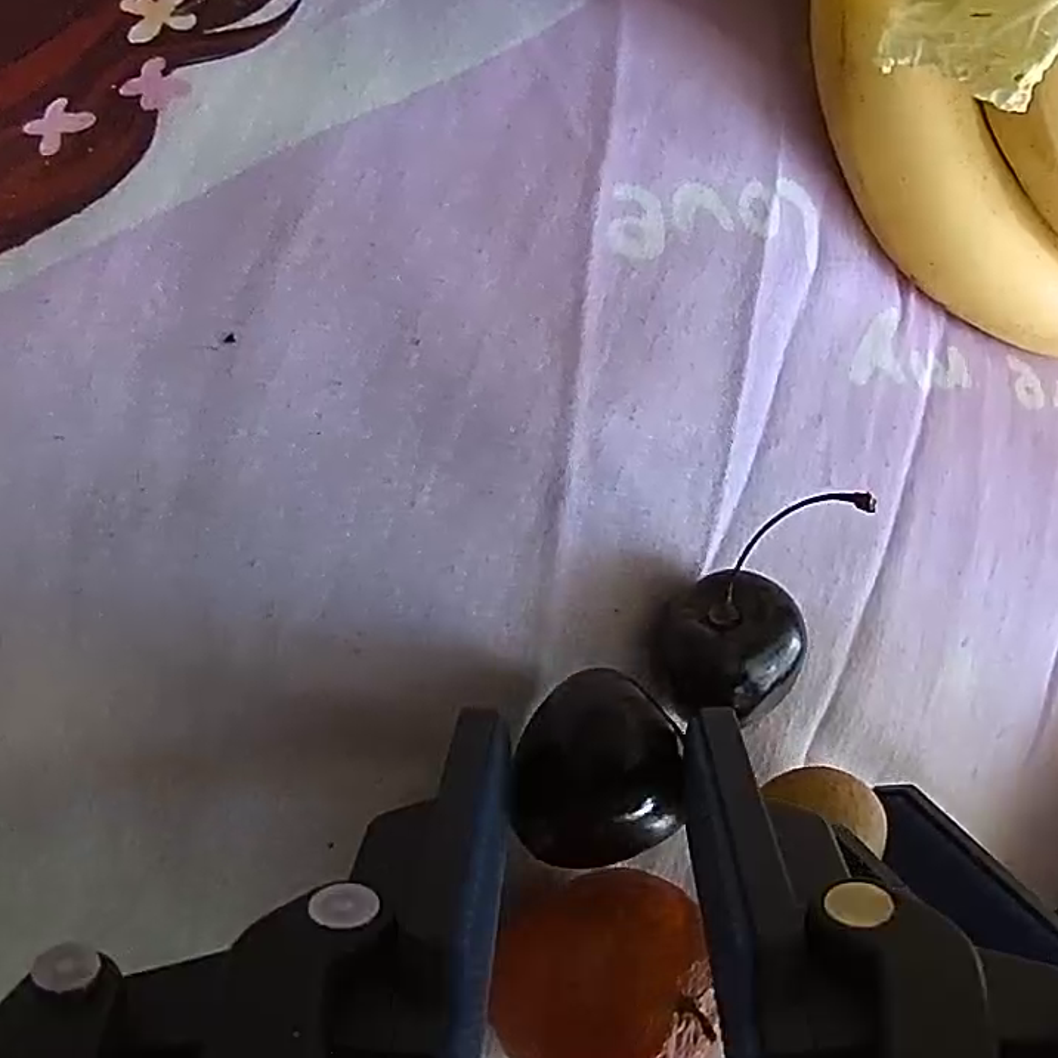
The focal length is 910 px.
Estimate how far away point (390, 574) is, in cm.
13.5
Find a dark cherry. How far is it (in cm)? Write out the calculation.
Pixel: (594, 798)
Endpoints: (597, 668), (597, 866)
Apparent span = 866 - 668 = 198 px
Real span: about 2.9 cm
Distance = focal length * real span / apparent span = 910 * 2.9 / 198 = 13.3 cm
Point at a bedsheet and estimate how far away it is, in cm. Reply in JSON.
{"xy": [53, 325], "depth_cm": 11.3}
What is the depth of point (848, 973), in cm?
7.2
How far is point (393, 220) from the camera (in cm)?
14.0
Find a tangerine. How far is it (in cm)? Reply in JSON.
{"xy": [603, 986], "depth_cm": 12.0}
